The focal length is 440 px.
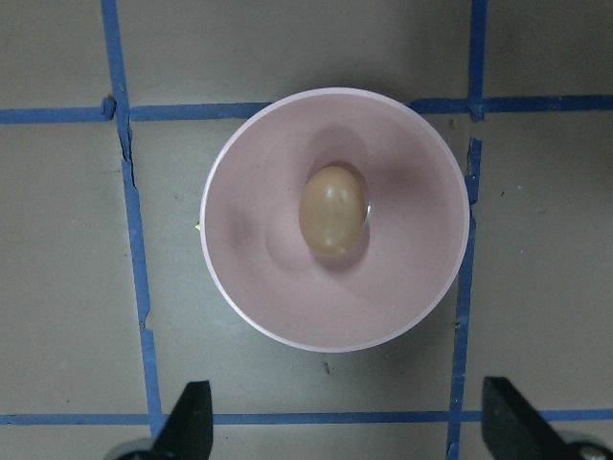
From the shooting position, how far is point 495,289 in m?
0.324

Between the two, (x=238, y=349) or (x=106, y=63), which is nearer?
(x=106, y=63)

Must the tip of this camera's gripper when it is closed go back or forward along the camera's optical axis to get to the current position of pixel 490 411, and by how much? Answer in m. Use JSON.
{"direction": "back", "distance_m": 0.023}

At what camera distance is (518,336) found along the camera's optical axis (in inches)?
13.07

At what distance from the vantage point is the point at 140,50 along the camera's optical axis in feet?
0.947

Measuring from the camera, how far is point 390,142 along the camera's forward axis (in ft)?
0.858

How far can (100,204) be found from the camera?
0.314 meters

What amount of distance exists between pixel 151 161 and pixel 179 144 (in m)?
0.023

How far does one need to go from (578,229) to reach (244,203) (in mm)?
234

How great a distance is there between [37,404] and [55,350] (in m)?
0.053

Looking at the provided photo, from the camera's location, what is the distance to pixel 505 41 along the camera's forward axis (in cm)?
28.4

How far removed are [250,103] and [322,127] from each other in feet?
0.189

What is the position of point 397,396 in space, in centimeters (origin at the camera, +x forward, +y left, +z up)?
(34.6, -6.8, -13.1)

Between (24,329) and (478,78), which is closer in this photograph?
(478,78)

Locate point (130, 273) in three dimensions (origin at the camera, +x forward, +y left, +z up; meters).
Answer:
(0.326, 0.132, -0.033)

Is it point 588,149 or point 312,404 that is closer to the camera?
point 588,149

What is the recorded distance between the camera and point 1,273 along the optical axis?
0.327 metres

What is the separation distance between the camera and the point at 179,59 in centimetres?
29.0

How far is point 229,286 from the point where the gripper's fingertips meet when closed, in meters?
0.125

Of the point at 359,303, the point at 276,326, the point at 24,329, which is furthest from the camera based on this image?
the point at 24,329

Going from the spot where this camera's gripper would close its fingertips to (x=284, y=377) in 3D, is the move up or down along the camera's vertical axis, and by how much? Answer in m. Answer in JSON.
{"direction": "down", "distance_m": 0.056}

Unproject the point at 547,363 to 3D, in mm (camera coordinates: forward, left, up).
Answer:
(337, -180, -103)

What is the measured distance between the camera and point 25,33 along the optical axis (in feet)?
0.940

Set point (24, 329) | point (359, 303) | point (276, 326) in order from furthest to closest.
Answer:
point (24, 329), point (359, 303), point (276, 326)

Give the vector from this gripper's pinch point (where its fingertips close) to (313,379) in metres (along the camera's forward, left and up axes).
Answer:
(0.183, 0.010, -0.058)

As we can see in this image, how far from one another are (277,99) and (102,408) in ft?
0.911
